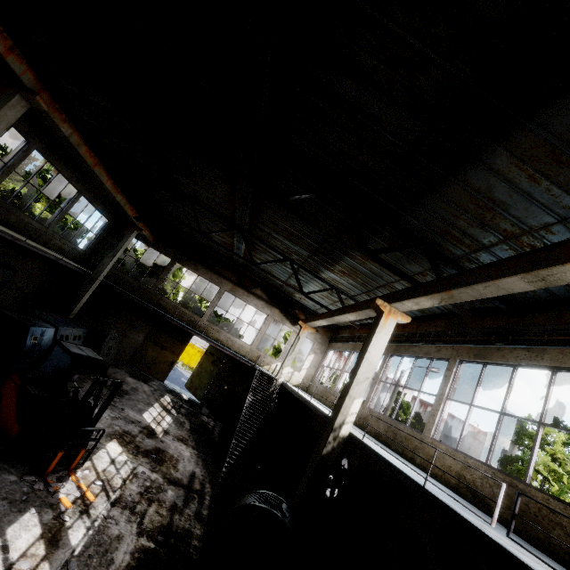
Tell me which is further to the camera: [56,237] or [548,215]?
[56,237]

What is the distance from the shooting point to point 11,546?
15.5ft

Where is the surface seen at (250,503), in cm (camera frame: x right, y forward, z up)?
(-71, 592, -454)

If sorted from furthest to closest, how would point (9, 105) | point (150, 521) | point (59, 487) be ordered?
1. point (9, 105)
2. point (150, 521)
3. point (59, 487)

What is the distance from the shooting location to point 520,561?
3.26 metres

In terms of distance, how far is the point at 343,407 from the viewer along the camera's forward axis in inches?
308

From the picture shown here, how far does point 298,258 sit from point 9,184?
1791 centimetres

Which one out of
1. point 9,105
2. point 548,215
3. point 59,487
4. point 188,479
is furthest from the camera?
point 188,479

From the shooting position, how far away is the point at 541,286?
4.72 meters

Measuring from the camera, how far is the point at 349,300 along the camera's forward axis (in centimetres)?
1557

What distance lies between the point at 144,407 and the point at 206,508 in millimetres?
6617

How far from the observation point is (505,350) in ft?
25.7

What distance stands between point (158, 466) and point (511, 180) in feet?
40.1

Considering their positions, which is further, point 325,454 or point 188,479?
point 188,479

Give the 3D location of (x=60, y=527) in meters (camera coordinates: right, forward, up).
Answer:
(-4.33, 5.49, -4.68)

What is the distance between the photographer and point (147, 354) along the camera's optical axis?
1961 cm

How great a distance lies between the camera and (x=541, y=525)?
5.24 metres

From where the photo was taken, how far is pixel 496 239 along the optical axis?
6.68 meters

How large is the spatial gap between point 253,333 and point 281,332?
757 cm

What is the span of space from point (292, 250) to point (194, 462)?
31.8ft

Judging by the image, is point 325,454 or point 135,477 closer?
point 325,454

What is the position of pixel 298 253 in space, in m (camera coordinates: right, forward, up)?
(0.66, 13.55, 1.50)

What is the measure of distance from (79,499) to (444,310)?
1229 cm
